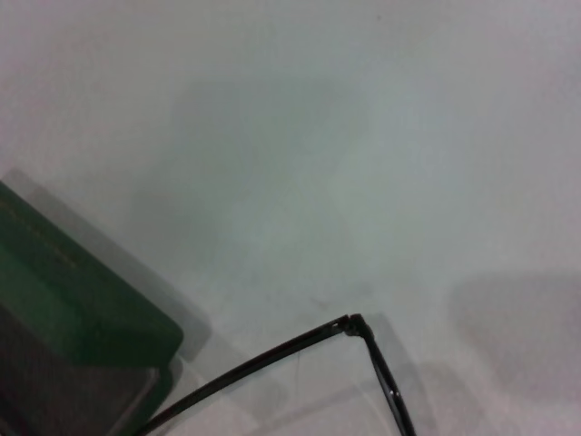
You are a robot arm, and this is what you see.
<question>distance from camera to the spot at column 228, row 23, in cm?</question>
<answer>33.8 cm</answer>
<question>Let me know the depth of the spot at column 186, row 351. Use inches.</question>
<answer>10.6 in</answer>
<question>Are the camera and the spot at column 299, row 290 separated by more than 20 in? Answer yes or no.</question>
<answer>no</answer>
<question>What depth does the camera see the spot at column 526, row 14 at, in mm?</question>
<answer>295 mm</answer>
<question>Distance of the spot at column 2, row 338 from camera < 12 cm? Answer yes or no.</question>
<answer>no</answer>
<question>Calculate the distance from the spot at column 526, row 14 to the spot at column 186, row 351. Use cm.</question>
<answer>24.8 cm</answer>
